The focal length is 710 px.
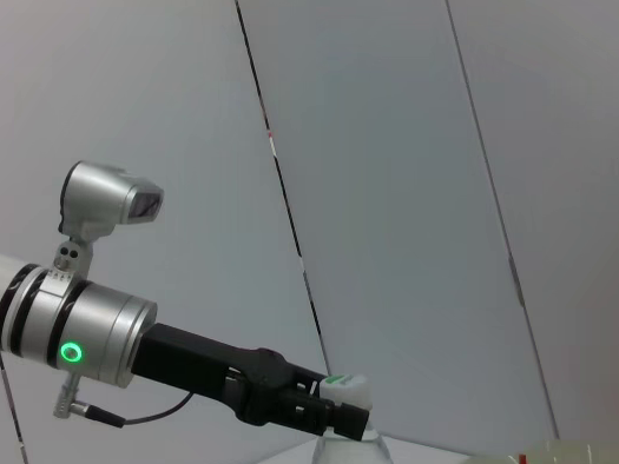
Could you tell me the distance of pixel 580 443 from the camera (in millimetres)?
604

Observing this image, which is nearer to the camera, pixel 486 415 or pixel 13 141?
pixel 486 415

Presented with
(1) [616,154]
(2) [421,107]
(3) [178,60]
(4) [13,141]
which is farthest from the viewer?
(3) [178,60]

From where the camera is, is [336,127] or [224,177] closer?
[336,127]

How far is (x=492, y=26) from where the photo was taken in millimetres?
634

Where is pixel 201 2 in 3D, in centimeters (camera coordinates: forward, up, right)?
(99.7, 32.0, -15.1)

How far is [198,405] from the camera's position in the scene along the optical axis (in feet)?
3.128

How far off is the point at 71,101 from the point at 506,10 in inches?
21.91

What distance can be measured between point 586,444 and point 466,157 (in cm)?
28.1

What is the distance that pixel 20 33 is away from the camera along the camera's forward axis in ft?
2.925

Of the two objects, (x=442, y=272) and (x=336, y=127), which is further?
(x=336, y=127)

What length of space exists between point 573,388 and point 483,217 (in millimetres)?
177

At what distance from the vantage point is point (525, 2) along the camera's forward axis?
599mm

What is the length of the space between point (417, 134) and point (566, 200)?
194 millimetres

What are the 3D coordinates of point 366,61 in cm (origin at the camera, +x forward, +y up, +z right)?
(80.1, 19.2, 6.4)

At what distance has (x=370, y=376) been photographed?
0.943 meters

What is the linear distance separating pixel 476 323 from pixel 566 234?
0.163 meters

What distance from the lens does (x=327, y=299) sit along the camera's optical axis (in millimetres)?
995

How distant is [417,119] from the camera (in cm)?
74.8

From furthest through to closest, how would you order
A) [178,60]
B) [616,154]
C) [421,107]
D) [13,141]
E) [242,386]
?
[178,60] > [13,141] > [421,107] > [616,154] > [242,386]

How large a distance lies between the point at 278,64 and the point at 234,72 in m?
0.080

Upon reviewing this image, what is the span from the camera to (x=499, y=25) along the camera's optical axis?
627 millimetres

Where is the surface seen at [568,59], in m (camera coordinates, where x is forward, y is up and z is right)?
(0.574, 0.140, 0.209)
